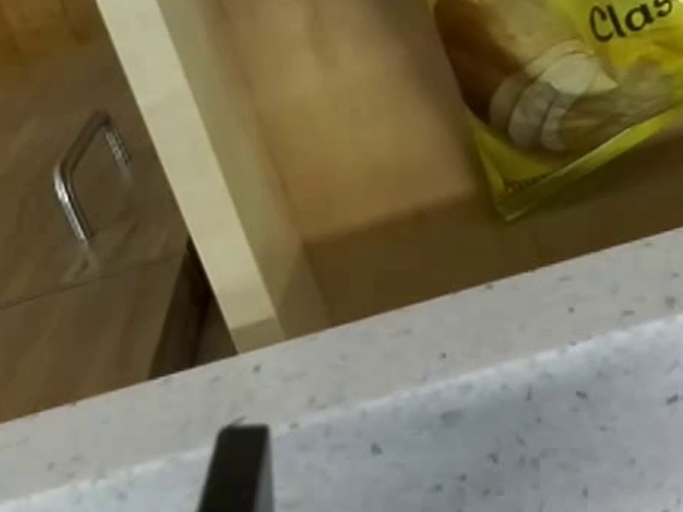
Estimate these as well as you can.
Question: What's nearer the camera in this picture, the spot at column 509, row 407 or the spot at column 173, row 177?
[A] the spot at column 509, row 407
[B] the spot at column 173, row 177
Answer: A

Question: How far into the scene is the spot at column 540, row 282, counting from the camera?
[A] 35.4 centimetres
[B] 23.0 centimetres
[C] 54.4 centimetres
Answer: B

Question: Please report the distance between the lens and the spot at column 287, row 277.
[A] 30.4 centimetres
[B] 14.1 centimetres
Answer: A

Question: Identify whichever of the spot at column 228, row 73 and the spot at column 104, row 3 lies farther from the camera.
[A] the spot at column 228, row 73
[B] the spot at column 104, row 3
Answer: A

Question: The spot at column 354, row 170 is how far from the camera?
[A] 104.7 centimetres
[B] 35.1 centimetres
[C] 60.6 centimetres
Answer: B

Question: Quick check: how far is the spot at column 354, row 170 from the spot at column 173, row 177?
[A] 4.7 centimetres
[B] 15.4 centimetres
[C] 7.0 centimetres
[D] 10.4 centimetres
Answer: D

